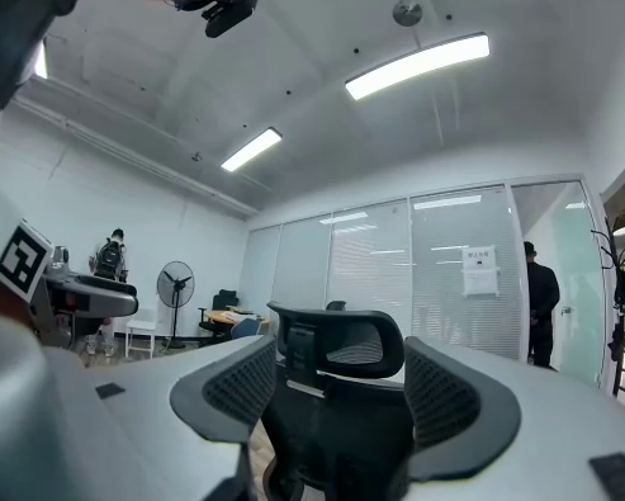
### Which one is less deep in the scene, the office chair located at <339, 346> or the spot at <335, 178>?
the office chair located at <339, 346>

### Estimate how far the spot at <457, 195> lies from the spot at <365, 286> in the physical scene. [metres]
1.37 metres

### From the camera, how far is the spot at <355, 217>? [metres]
2.33 metres

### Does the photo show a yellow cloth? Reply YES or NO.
NO

